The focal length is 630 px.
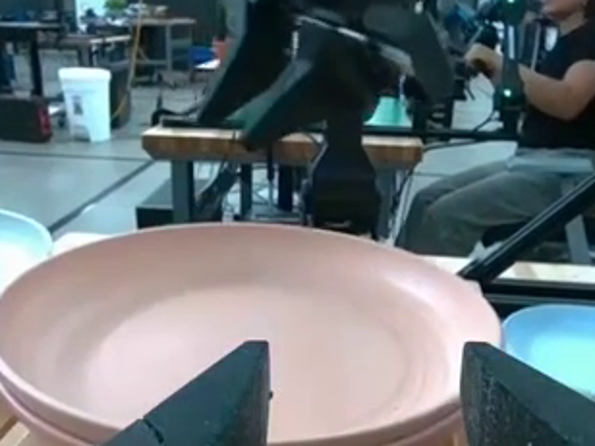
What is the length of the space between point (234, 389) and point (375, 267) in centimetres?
20.9

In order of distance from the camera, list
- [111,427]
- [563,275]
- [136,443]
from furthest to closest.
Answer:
[563,275]
[111,427]
[136,443]

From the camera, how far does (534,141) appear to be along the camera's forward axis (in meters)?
1.839

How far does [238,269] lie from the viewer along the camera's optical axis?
292 millimetres

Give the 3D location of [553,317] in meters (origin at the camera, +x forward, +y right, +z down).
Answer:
(0.691, 0.289, 0.107)

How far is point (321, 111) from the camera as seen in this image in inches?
14.08

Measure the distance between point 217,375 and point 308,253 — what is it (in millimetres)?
211

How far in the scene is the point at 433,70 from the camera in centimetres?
31.6

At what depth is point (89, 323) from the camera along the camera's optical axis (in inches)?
9.72

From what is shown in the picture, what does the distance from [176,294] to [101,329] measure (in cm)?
3.9

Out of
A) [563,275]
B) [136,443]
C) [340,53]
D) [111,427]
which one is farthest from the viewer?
[563,275]

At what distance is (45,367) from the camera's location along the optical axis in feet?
0.703

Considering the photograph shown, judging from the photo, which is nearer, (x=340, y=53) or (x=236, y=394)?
(x=236, y=394)

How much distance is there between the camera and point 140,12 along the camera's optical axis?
4831 mm

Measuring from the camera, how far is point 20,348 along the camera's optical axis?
0.690 feet

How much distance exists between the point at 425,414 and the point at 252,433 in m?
0.103

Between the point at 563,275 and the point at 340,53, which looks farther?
the point at 563,275

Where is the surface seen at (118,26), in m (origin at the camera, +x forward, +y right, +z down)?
(4.850, -1.341, -1.476)

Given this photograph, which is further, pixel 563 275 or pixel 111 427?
pixel 563 275

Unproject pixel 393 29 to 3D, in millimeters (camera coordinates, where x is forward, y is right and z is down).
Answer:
(311, 47, -94)

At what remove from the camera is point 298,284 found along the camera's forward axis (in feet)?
0.960

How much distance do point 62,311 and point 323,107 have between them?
0.605 ft

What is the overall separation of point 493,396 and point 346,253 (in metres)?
0.208
